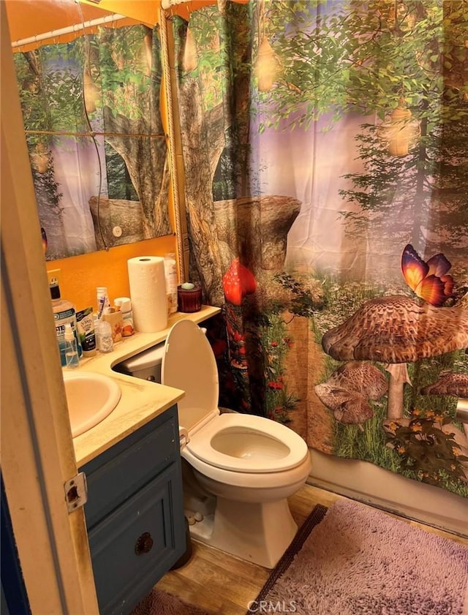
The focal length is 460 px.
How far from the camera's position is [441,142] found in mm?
1524

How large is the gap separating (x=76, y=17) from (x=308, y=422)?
180 cm

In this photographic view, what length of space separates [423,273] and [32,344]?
1436mm

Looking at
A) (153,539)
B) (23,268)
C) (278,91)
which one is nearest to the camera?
(23,268)

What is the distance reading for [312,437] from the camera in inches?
82.2

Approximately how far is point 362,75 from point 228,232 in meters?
0.77

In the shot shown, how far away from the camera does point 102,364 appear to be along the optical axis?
5.13ft

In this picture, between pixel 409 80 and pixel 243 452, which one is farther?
pixel 243 452

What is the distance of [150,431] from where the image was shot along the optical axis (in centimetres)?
131

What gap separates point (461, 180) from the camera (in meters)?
1.53

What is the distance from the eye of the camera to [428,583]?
1.62 m

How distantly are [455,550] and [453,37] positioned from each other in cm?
181

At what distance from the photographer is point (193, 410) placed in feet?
5.98

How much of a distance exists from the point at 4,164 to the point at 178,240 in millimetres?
1588

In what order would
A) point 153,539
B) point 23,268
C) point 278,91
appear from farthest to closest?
point 278,91
point 153,539
point 23,268

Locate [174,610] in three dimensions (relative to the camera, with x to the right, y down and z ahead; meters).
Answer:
(-0.20, 1.02, 1.55)

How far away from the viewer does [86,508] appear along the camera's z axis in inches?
44.8

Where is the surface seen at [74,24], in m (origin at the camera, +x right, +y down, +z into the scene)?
(-0.53, -0.94, 1.53)

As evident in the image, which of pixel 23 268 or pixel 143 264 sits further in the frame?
pixel 143 264

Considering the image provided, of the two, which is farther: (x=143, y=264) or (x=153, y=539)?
(x=143, y=264)

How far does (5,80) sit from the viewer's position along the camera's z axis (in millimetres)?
506

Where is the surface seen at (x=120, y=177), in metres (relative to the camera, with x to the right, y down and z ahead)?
(-0.44, -0.50, 1.77)

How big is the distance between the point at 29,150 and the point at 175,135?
0.74 m
